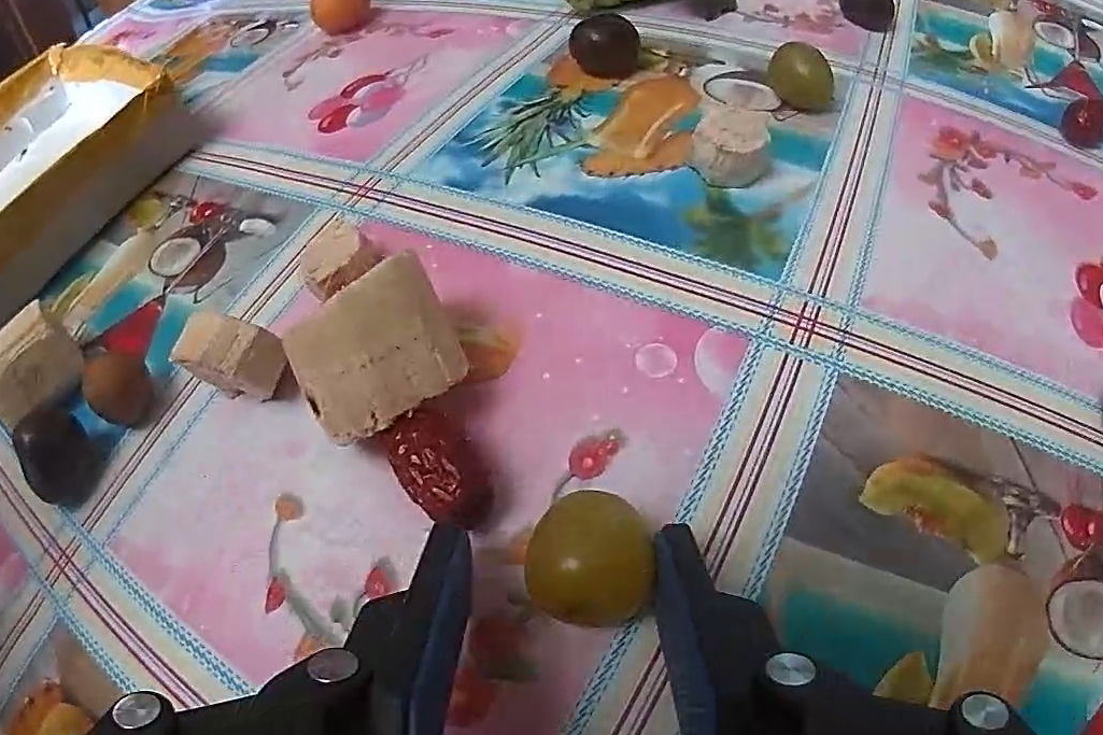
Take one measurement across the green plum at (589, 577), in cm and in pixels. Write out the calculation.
Actual size ~ 2.5 cm
Opposite edges: (589, 490), (589, 627)
Size in the image = 627 - 490 = 137 px
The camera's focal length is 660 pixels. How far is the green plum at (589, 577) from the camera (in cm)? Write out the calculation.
Depth = focal length * actual size / size in the image = 660 * 2.5 / 137 = 12.0 cm
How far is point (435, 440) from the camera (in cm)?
13.0
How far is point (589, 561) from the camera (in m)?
0.111
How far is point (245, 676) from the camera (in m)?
0.121
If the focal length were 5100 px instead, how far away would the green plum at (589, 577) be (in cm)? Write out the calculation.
Depth = focal length * actual size / size in the image = 5100 * 2.5 / 137 = 93.1 cm
